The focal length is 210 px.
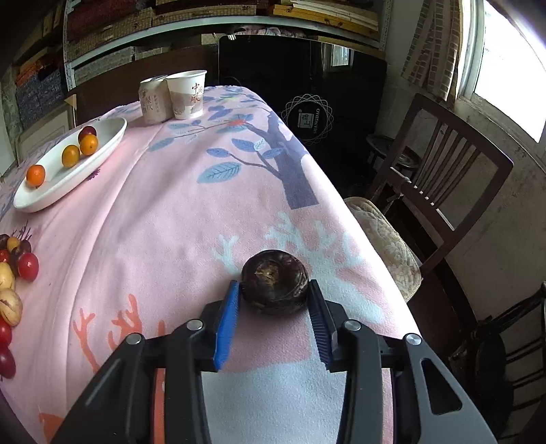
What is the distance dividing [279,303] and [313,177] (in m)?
0.126

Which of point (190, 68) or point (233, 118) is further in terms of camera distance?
point (190, 68)

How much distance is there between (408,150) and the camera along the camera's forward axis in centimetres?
100.8

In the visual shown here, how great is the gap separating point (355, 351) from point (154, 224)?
6.48 inches

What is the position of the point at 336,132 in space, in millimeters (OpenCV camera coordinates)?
(371, -600, 1117)

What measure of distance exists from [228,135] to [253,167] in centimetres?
7.6

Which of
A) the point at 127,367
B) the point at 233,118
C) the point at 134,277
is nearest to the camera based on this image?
the point at 127,367

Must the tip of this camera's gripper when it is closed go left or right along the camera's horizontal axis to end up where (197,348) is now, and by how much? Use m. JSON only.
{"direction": "left", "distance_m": 0.030}

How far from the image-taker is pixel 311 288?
112 mm

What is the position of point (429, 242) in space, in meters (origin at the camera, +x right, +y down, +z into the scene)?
(0.940, 0.059, 1.027)

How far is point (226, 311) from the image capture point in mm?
88

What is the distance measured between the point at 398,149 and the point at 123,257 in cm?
68.9

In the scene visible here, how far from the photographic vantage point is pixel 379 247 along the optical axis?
568 millimetres

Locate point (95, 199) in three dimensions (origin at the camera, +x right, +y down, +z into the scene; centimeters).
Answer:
(-20.7, -3.8, 17.4)

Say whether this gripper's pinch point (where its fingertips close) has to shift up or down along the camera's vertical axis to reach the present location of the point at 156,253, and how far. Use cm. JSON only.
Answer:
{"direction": "up", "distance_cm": 2.1}

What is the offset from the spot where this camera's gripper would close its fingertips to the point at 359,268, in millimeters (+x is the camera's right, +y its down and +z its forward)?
(56, -12, 4)

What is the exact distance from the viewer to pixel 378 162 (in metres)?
1.147

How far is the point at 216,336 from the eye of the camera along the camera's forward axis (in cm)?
7.2

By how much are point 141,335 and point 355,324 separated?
0.088 m

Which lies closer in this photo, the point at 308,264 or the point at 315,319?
the point at 315,319

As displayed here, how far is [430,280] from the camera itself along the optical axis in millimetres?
965

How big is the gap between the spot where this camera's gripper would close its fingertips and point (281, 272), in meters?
0.018

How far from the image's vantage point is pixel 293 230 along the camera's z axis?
15.5cm

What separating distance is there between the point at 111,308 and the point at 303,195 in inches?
6.95

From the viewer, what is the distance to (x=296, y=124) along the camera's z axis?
1043 millimetres

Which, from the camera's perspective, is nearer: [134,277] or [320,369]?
[320,369]

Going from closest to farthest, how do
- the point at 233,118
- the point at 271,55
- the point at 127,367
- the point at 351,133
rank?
the point at 127,367 → the point at 233,118 → the point at 271,55 → the point at 351,133
